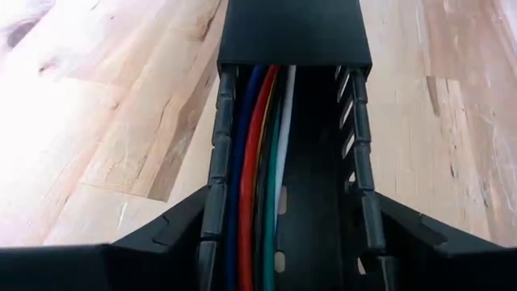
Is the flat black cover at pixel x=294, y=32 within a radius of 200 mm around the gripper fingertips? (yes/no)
yes
